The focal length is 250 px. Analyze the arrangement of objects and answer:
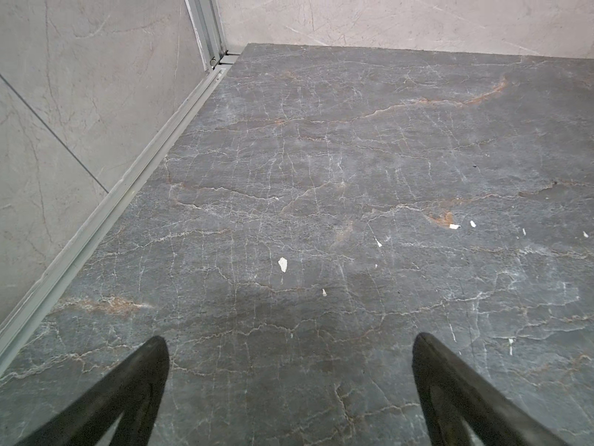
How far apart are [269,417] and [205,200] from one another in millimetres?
152

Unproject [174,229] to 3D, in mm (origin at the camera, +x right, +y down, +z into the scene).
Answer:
(-99, 4, 199)

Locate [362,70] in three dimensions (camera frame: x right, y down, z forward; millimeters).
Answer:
(83, -181, 312)

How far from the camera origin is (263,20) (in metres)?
0.368

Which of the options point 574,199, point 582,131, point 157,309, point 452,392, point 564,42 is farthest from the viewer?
point 564,42

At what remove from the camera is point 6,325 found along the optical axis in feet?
0.617

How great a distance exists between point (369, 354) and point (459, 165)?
169mm

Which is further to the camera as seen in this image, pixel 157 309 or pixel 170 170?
pixel 170 170

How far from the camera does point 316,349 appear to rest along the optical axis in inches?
5.88

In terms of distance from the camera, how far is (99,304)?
16.9 centimetres

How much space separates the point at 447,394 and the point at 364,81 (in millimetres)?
305

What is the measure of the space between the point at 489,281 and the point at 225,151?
0.234 metres

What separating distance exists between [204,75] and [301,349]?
0.428 meters

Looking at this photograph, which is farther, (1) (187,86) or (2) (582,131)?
(1) (187,86)

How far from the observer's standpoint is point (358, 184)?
21.3cm

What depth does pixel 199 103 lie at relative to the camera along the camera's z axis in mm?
295

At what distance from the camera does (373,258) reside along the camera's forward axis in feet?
0.582

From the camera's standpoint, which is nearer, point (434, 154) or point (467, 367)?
point (467, 367)

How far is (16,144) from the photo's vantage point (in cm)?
20.0

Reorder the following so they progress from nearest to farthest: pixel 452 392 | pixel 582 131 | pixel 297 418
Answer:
pixel 452 392 < pixel 297 418 < pixel 582 131

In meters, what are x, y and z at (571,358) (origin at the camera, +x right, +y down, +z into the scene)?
(0.148, 0.068, 0.142)

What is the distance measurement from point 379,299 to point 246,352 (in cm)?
8.7

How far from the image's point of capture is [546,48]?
0.319 meters
